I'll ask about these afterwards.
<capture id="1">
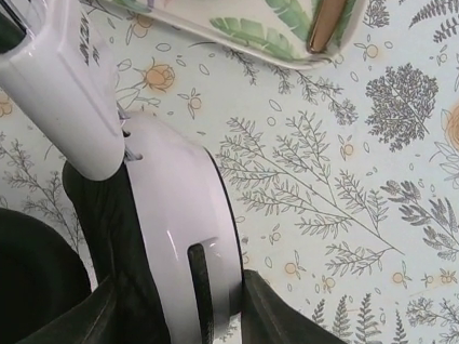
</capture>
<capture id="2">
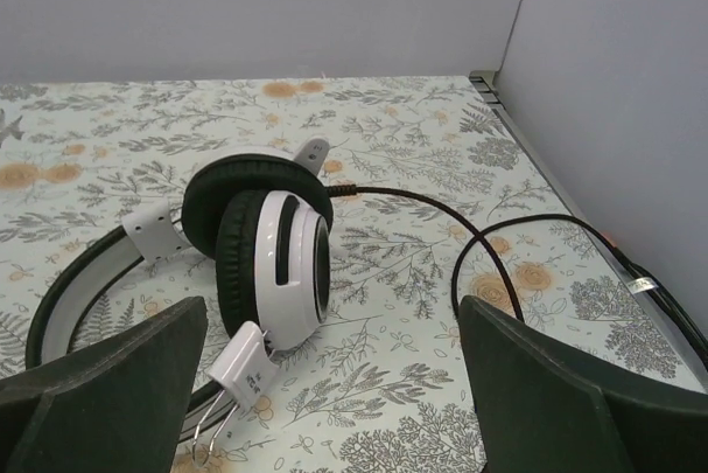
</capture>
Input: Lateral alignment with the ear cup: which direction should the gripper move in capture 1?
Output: Left.
